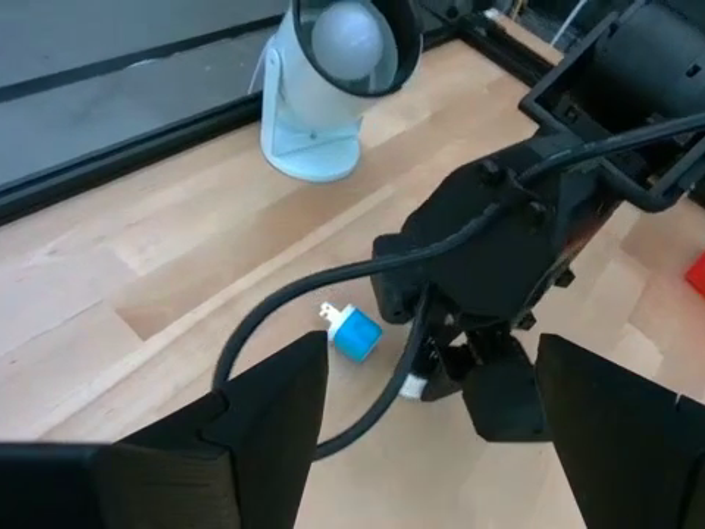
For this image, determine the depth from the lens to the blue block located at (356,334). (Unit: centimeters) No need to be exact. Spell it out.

Thirty-six centimetres.

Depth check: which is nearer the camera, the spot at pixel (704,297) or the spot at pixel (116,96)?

The spot at pixel (704,297).

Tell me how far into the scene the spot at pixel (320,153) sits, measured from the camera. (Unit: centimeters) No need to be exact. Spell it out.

Fifty centimetres.

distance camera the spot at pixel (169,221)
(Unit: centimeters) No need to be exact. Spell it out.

Forty-two centimetres.

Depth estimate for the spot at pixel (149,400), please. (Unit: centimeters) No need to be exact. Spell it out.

Thirty-three centimetres.

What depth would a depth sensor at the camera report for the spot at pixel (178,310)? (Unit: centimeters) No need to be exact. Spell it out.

Thirty-seven centimetres.

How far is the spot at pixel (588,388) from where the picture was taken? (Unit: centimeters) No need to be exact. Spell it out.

Eight centimetres.

